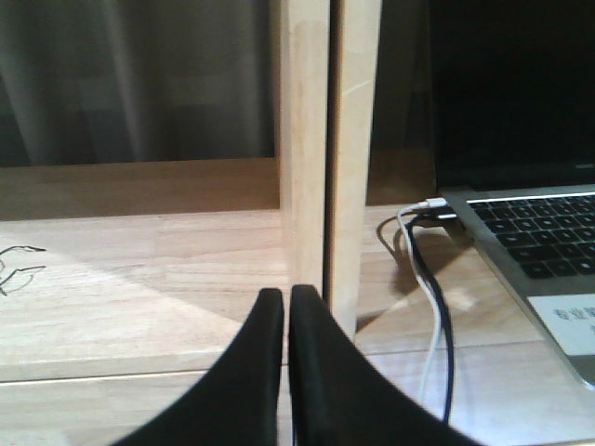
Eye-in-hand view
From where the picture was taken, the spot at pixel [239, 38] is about 0.58 meters away.
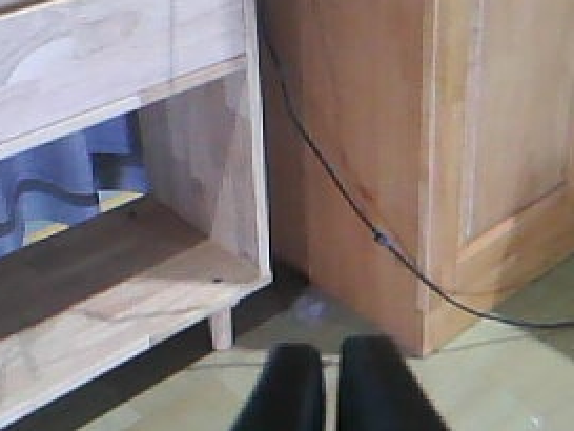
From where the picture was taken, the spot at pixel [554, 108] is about 1.44 meters away.
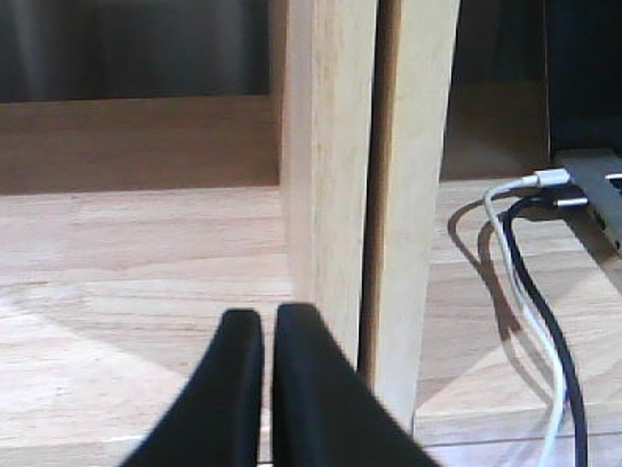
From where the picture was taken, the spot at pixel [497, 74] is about 0.64 meters away.
